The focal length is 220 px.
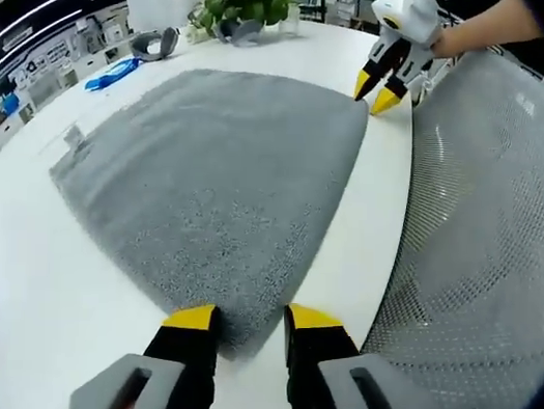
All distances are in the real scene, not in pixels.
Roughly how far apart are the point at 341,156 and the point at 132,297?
0.219 m

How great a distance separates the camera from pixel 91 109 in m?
0.325

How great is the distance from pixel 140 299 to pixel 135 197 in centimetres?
9.4

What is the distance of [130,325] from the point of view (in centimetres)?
10.7

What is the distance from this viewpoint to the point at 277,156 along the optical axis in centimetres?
20.4

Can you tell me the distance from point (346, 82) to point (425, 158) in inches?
8.87

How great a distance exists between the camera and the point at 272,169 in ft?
0.632

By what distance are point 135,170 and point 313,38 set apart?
0.817m

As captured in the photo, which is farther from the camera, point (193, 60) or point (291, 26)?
point (291, 26)

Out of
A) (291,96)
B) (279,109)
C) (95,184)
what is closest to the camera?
(95,184)

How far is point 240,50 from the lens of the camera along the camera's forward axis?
1.621 ft

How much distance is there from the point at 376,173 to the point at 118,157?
28.5cm

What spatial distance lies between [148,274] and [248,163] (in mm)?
126

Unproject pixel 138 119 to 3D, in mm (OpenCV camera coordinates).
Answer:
(-194, -125, 262)

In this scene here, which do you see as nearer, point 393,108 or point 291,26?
point 393,108

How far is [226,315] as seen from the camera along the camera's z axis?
119 mm

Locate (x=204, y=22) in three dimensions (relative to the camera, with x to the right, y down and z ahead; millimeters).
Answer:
(-216, -617, 524)

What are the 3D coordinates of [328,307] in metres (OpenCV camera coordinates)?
(0.037, 0.065, 0.125)

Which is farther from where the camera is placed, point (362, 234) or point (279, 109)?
point (279, 109)

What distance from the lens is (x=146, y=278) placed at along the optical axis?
0.421 feet

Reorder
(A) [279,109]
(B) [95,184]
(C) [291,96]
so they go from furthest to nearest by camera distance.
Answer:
(C) [291,96] > (A) [279,109] > (B) [95,184]

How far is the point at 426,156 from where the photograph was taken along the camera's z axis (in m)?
0.207

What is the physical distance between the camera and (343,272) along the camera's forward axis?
0.139 m
